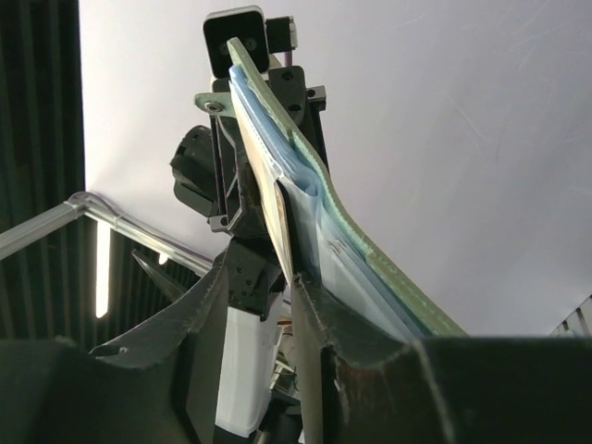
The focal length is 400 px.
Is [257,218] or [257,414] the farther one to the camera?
[257,414]

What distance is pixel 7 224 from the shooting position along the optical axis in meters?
2.09

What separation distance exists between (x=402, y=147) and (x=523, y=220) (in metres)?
0.20

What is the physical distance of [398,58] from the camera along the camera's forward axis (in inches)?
21.40

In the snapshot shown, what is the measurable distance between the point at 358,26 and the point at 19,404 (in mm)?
589

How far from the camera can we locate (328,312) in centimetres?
9.8

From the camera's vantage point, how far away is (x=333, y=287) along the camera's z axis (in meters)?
0.12

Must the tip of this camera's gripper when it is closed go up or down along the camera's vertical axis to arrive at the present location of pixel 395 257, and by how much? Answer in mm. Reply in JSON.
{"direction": "down", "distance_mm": 40}

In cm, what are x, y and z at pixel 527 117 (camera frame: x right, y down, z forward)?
(29.1, -13.1, 52.7)

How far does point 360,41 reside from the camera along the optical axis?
548 millimetres

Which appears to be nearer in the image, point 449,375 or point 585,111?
point 449,375

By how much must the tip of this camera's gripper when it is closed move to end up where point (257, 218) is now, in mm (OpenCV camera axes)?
(-7, -22, 77)

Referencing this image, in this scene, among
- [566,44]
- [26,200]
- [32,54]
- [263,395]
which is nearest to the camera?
[263,395]

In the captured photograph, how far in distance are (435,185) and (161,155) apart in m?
0.49

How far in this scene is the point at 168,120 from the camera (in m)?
0.70

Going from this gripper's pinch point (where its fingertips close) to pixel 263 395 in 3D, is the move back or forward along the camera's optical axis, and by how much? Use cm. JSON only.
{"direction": "forward", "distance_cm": 27.9}

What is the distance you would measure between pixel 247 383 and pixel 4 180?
2178 mm

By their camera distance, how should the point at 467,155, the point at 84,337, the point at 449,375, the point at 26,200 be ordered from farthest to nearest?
the point at 84,337
the point at 26,200
the point at 467,155
the point at 449,375

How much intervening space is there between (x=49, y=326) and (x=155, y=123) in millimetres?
2875

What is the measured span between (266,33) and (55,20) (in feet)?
7.17

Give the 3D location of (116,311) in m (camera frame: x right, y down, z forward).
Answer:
(-1.733, 0.859, 3.707)

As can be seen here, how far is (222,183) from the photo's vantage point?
25.6 centimetres

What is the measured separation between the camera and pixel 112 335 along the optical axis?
3.82 m

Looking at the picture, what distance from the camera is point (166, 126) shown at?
2.335 ft

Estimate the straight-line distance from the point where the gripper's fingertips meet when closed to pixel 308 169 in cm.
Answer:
4.5

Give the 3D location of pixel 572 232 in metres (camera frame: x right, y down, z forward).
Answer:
(0.377, 0.015, 0.574)

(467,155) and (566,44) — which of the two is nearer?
(566,44)
